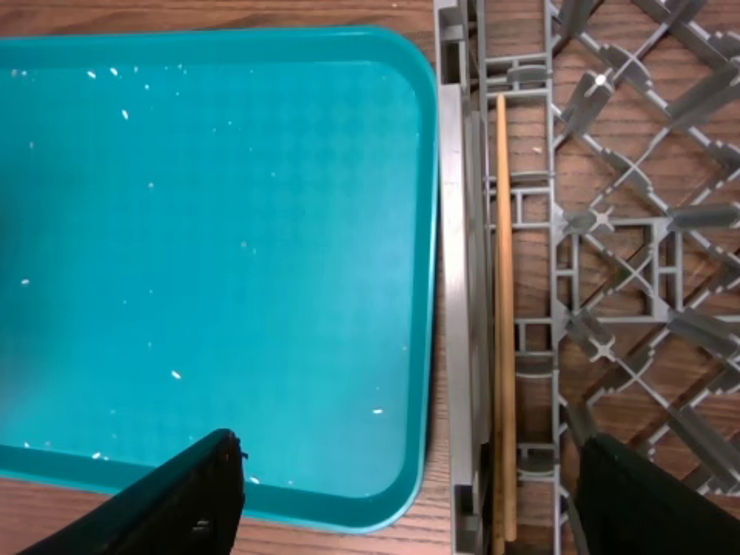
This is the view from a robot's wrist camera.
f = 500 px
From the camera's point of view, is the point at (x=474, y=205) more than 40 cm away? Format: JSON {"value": false}
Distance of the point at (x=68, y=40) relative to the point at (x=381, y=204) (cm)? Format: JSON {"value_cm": 23.5}
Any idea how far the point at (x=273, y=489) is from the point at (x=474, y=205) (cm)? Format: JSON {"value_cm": 23.5}
